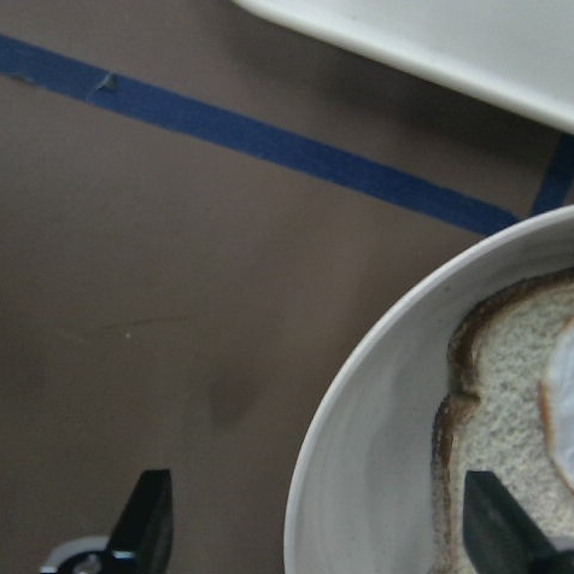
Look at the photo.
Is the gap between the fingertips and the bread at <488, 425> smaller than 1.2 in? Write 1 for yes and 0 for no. 0
